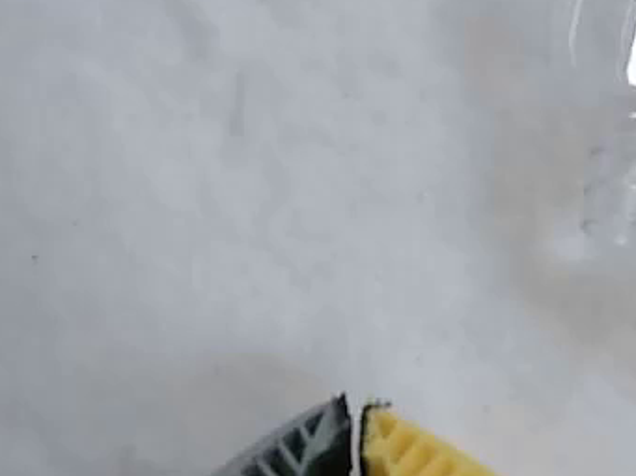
the surface at 457,288 distance from lens (mm) = 144
the surface at 133,200 camera range (mm) = 159
the surface at 131,254 depth from viewpoint (mm) = 157
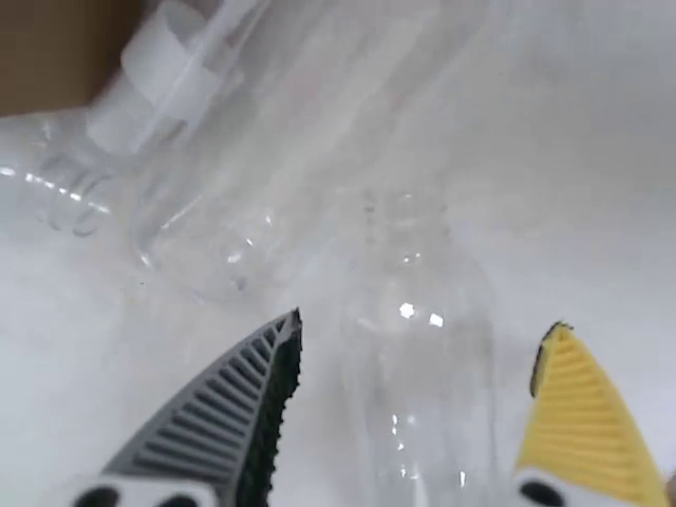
the surface at 453,47 distance from lens (mm) = 128
the surface at 466,187 camera range (mm) = 138
the surface at 14,492 depth from viewpoint (mm) = 197
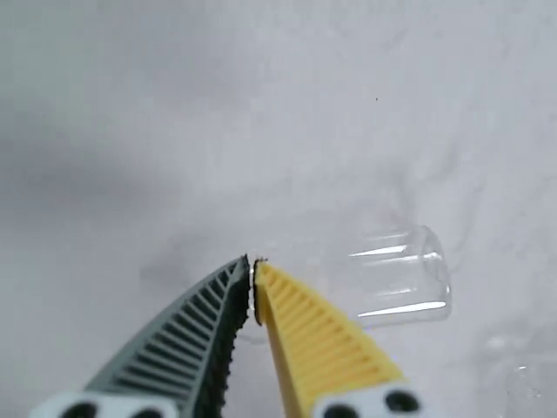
the surface at 403,330 distance from lens (mm) = 203
the surface at 47,64 camera range (mm) = 141
the surface at 38,385 depth from viewpoint (mm) = 221
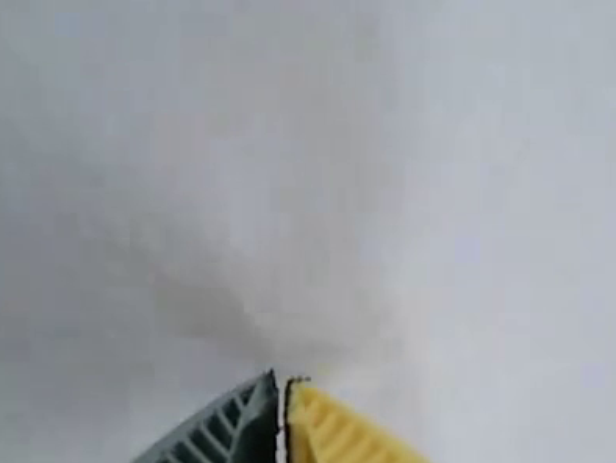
the surface at 522,412 distance from lens (mm) = 158
the surface at 291,146 camera range (mm) = 139
the surface at 547,385 depth from viewpoint (mm) = 156
